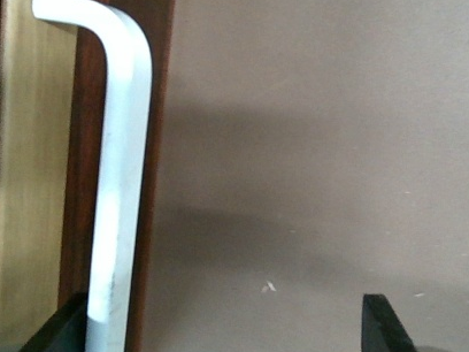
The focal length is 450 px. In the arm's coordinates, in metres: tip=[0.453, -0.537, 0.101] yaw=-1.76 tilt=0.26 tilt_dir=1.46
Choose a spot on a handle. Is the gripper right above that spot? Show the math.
Handle: pixel (121, 35)
Going straight down, the gripper lands at: (288, 232)
Gap right in the image ≈ -0.018 m
Gap up in the image ≈ 0.097 m
Image right, in the arm's axes = (cos(yaw), sin(yaw)) = (cos(-1.76), sin(-1.76)) = (-0.188, -0.982)
Image up, in the arm's axes = (-sin(yaw), cos(yaw)) = (0.982, -0.188)
Move = gap right × image right + gap up × image up = -0.018 × (-0.188, -0.982) + 0.097 × (0.982, -0.188) = (0.099, -0.001) m
Goal = tip + move = (0.453, -0.537) + (0.099, -0.001) = (0.552, -0.538) m
Length of the move = √(0.099² + (-0.001)²) = 0.099 m
Lined up (within 0.02 m)? 0.099 ≥ 0.02, so no
